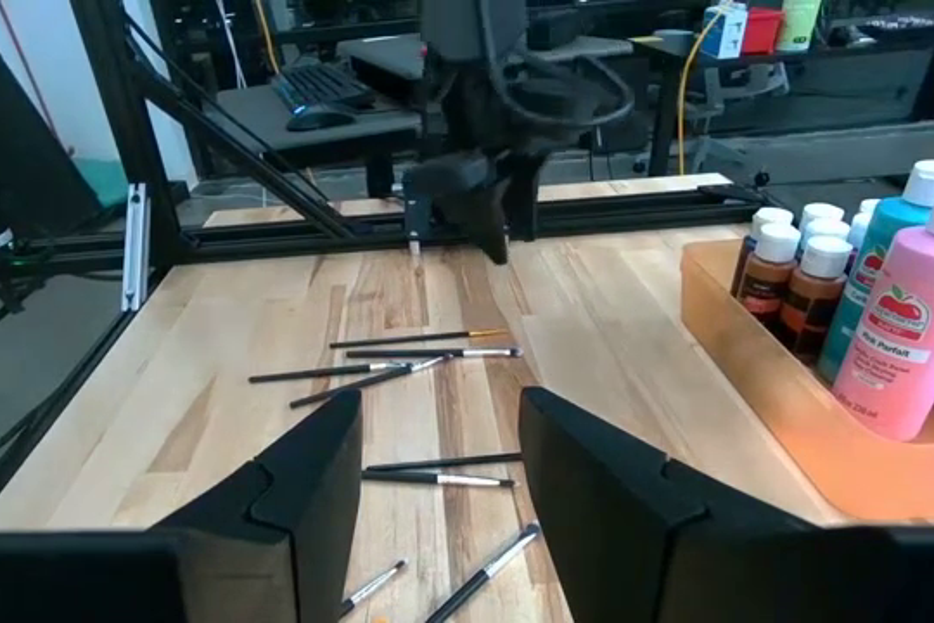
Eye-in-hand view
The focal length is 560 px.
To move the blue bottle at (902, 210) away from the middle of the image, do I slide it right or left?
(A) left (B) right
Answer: B
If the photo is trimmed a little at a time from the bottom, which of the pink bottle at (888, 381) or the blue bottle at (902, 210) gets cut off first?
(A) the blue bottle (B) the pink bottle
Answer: B
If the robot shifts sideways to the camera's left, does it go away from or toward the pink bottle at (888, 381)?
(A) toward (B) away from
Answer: B
